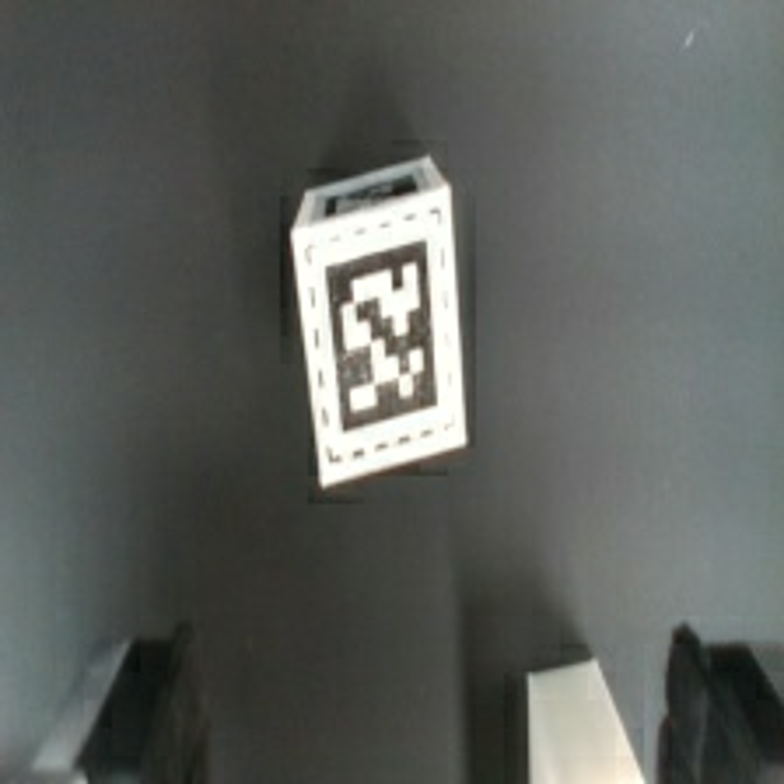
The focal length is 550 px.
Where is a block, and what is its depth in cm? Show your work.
Position in the image: (372, 253)
Edges: (302, 330), (455, 313)
Apparent span = sqrt((455 - 302)^2 + (330 - 313)^2) = 154 px
Real span ≈ 3.0 cm
Distance = focal length * real span / apparent span = 550 * 3.0 / 154 = 10.7 cm
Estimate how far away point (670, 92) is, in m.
0.135
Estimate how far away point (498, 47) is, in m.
0.130
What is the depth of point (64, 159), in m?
0.127
